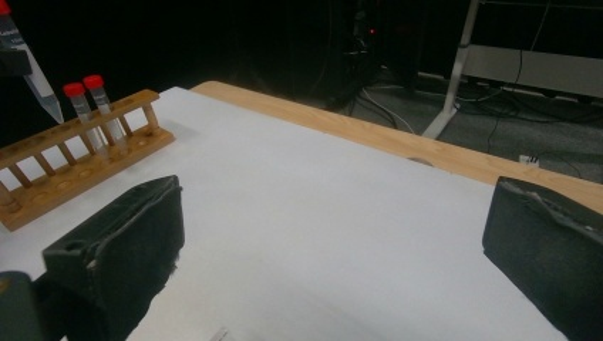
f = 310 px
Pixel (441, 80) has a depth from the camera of 2.09 meters.
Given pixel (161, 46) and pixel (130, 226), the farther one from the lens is pixel (161, 46).
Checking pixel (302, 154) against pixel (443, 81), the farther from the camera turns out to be pixel (443, 81).
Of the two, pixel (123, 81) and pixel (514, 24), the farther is pixel (514, 24).
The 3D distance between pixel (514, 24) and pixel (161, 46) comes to 1.69 meters.
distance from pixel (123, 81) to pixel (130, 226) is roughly 1.43 meters
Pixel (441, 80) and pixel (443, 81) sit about 0.03 meters from each other.
